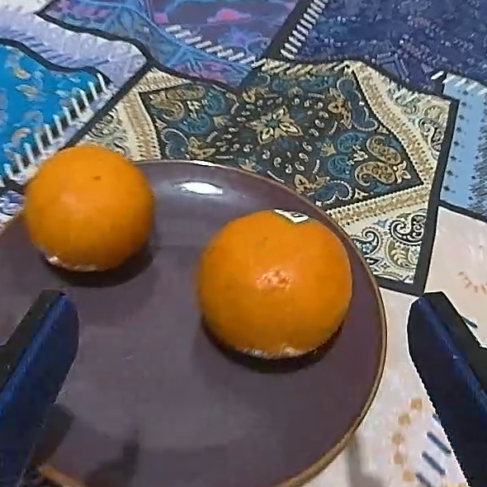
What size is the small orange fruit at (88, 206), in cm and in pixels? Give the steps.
Real span: about 6.1 cm
Edge pixels: (88, 144), (88, 271)
Apparent span = 271 - 144 = 127 px
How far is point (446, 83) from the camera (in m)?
0.38
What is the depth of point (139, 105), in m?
0.36
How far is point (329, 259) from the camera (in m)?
0.20
